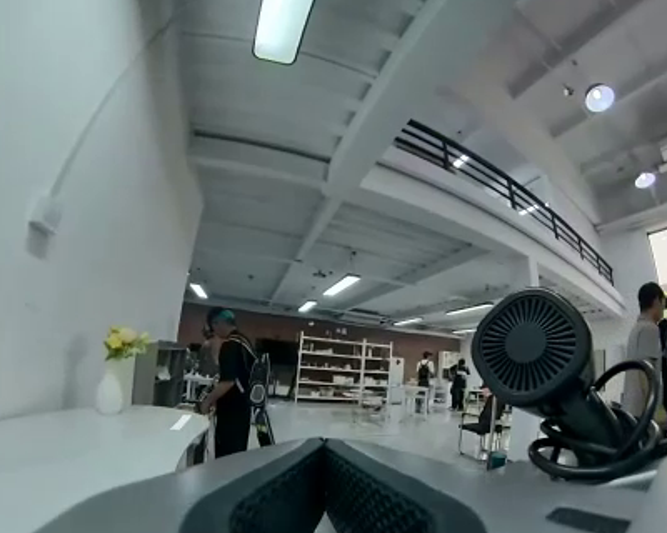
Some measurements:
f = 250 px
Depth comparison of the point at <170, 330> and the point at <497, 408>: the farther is the point at <497, 408>.
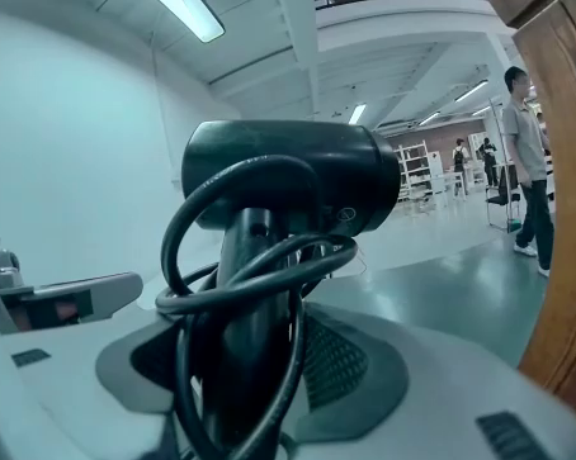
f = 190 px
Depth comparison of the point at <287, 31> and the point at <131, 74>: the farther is the point at <287, 31>.
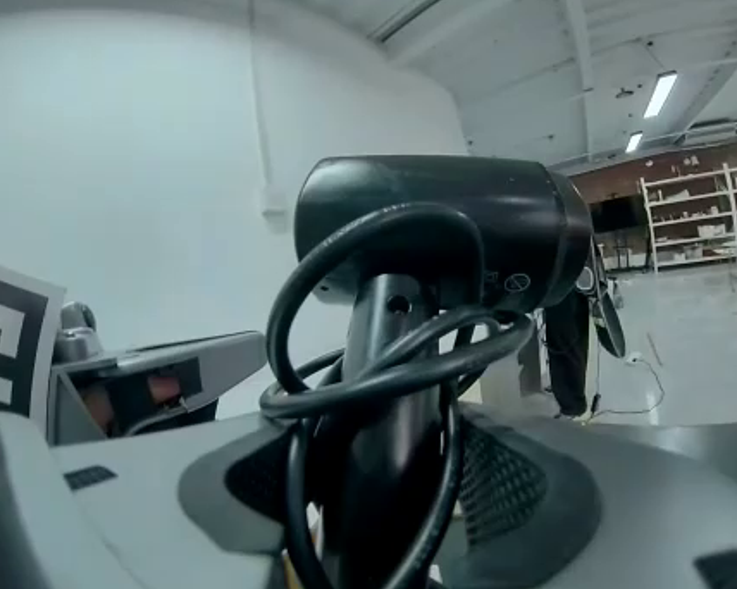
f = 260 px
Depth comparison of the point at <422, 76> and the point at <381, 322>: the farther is the point at <422, 76>.
